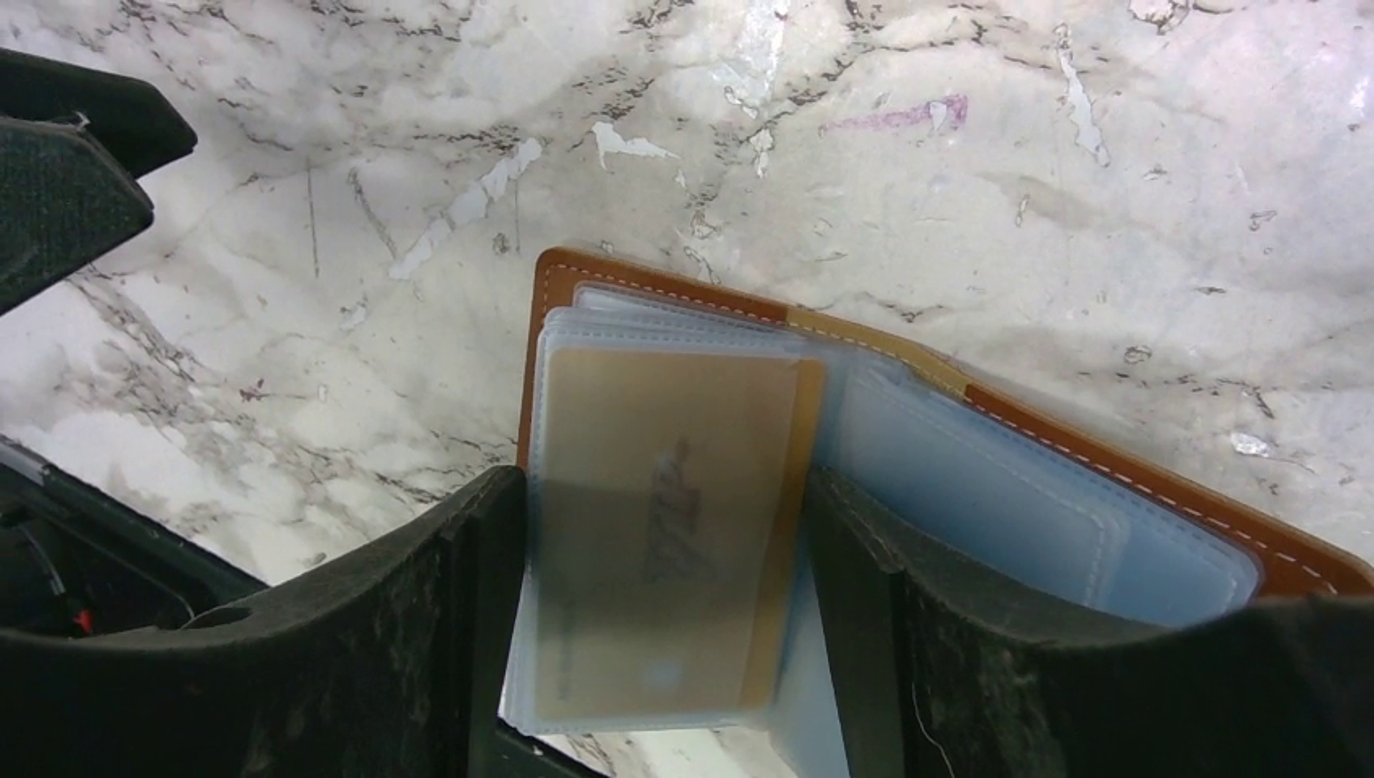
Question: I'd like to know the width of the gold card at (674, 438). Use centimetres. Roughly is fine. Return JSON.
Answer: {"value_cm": 5}

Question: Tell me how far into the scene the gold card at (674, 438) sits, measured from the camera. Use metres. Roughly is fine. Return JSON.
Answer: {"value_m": 0.14}

